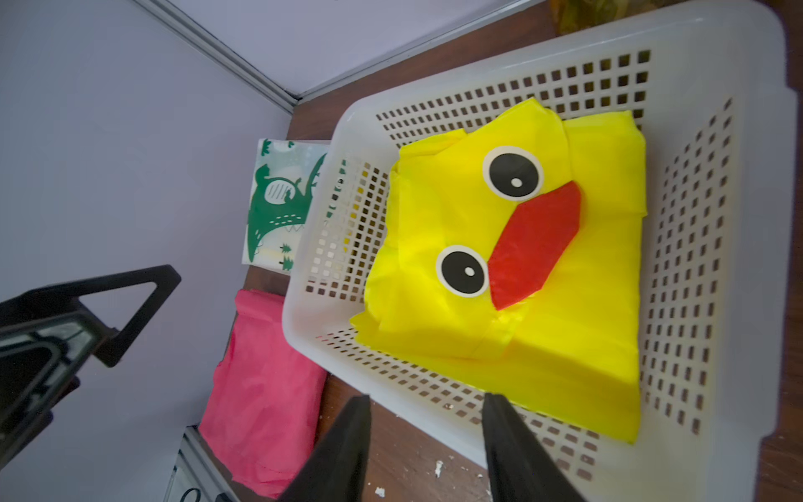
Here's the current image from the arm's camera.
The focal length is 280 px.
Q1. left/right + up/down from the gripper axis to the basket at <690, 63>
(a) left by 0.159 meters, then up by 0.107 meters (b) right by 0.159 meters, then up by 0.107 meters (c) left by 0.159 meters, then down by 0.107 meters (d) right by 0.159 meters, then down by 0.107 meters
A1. (b)

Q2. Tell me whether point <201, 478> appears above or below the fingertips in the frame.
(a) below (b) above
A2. (a)

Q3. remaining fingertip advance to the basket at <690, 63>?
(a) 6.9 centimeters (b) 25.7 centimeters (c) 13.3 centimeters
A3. (c)

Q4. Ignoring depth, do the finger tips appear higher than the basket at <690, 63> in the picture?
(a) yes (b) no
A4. (b)

